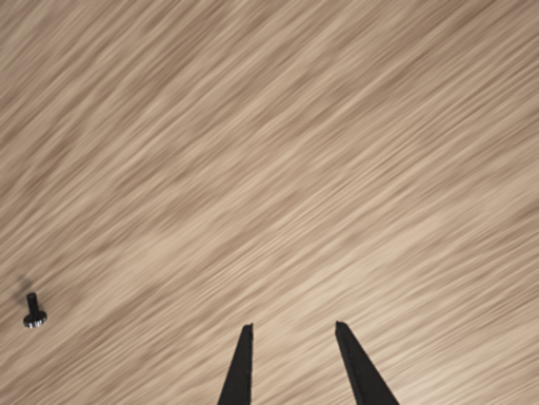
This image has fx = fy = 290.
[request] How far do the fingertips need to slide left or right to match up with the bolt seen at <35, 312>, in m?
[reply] left by 0.183 m
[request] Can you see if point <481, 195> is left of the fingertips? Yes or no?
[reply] no
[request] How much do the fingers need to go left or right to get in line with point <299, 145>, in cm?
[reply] right by 1.4 cm
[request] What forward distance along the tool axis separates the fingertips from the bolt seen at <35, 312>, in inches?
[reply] ~4.0 in
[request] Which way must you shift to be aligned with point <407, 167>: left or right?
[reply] right
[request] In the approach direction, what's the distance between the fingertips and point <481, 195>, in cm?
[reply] ~11.7 cm
